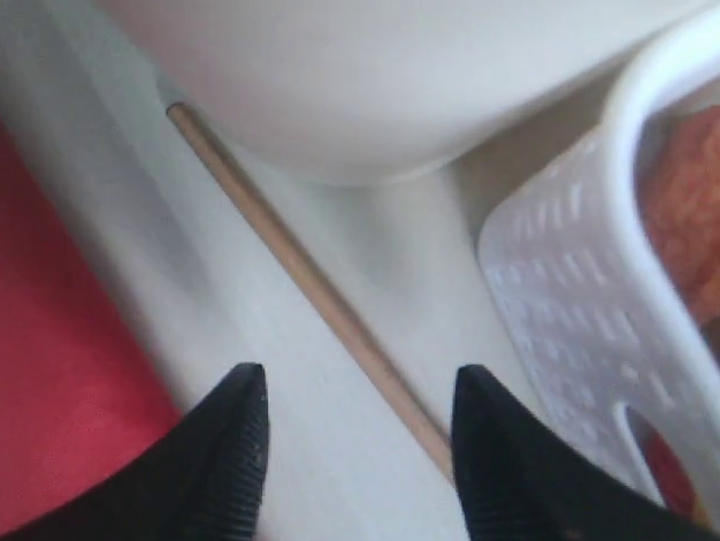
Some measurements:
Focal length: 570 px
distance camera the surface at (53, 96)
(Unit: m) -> 0.132
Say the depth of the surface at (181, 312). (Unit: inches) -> 5.3
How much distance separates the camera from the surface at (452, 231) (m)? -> 0.138
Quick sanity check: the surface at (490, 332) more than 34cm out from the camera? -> Nope.
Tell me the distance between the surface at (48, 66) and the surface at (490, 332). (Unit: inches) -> 4.8
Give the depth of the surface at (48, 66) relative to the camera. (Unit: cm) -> 13.2
